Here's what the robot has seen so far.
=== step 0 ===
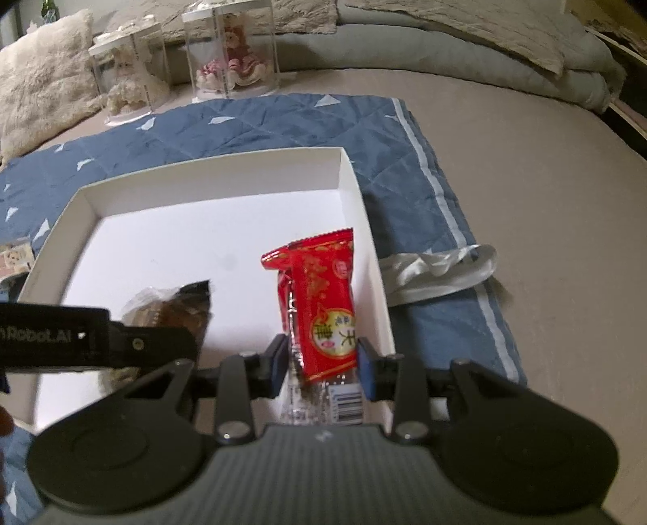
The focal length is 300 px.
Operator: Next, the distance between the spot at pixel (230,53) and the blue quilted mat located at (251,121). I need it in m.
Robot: 0.210 m
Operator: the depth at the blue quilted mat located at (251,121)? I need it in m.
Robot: 0.409 m
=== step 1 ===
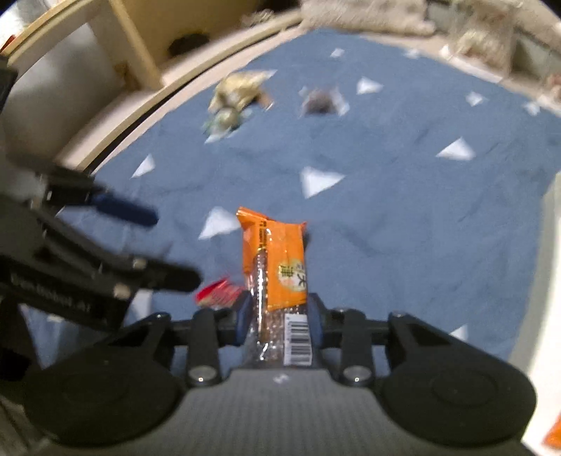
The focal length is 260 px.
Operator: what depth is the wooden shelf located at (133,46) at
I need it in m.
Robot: 0.326 m
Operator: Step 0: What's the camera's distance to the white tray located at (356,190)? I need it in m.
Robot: 0.243 m
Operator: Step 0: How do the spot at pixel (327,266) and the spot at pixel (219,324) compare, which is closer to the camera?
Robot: the spot at pixel (327,266)
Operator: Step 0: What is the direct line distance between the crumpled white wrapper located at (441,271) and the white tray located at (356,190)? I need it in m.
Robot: 0.099 m
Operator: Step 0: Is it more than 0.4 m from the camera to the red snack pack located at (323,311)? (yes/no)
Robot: no
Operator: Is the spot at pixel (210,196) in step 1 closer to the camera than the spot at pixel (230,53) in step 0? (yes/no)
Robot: yes
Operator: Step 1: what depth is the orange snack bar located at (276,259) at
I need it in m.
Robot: 0.152 m
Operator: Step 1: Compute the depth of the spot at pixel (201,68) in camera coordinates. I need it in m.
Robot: 0.452 m
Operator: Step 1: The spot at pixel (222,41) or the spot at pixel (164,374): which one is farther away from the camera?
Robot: the spot at pixel (222,41)
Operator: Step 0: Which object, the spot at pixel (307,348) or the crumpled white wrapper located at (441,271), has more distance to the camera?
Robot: the crumpled white wrapper located at (441,271)
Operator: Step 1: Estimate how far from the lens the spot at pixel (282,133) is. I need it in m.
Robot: 0.301 m
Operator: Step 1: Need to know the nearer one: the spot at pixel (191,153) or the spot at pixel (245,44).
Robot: the spot at pixel (191,153)
